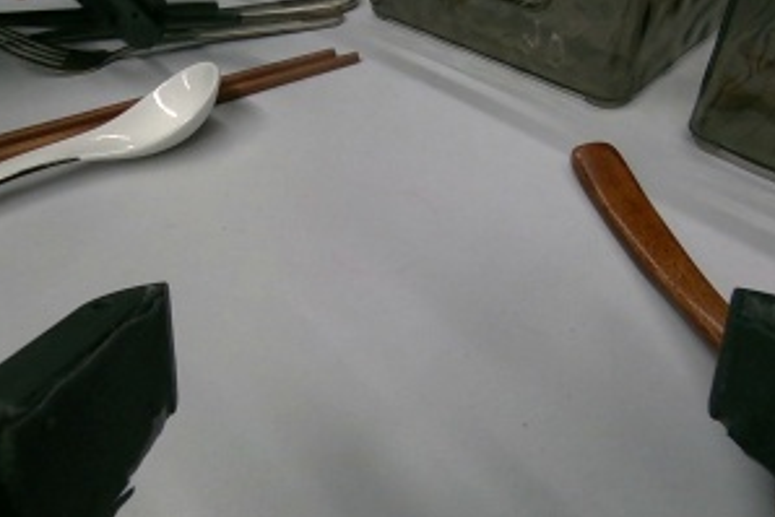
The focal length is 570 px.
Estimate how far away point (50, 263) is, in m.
0.21
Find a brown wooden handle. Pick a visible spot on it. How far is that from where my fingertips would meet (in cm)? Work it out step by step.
Where the fingertips would meet: at (428, 292), depth: about 11.2 cm
Brown wooden handle: at (620, 201), depth: about 18.0 cm
Forward = object depth - fingertip depth = 18.0 - 11.2 = 6.8 cm
Right of the fingertips: about 6.7 cm
Down from the fingertips: about -2.5 cm
Straight-line distance = sqrt(forward^2 + right^2 + down^2) = sqrt(6.8^2 + 6.7^2 + (-2.5)^2) = 9.9 cm
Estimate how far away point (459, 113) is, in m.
0.23
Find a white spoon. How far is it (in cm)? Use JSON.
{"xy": [149, 128], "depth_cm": 23.9}
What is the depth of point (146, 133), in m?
0.24
